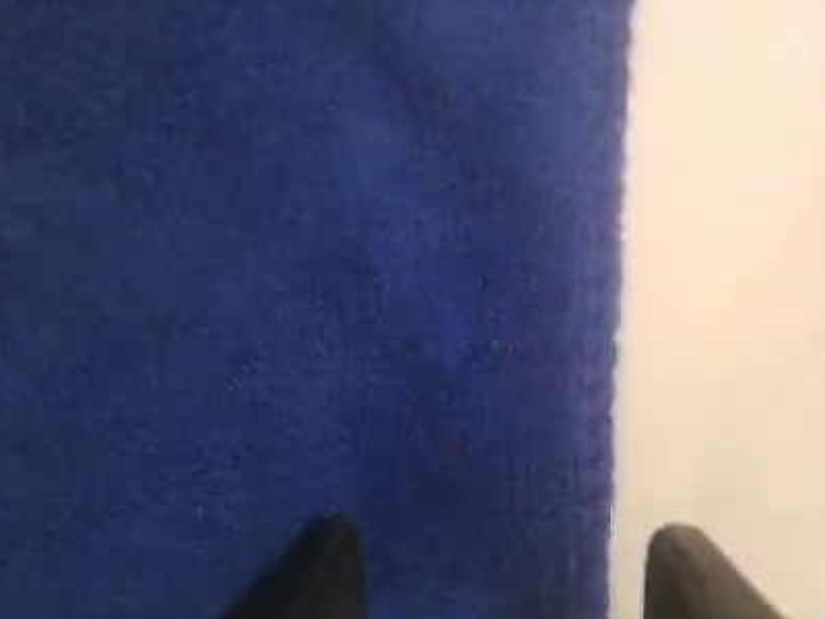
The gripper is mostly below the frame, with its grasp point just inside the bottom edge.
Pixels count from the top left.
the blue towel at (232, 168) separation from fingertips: 6 cm
